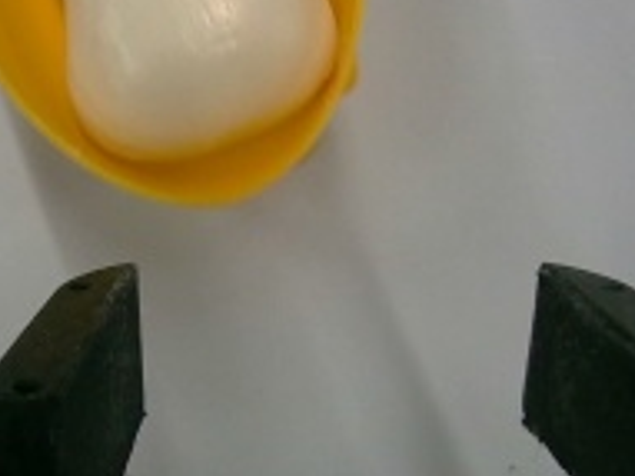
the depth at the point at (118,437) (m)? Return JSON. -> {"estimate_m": 0.088}
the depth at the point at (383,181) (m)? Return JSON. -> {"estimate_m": 0.178}
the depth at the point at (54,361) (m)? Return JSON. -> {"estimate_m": 0.073}
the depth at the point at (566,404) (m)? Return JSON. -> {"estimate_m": 0.092}
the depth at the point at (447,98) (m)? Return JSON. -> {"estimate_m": 0.184}
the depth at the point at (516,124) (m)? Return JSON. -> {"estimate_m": 0.183}
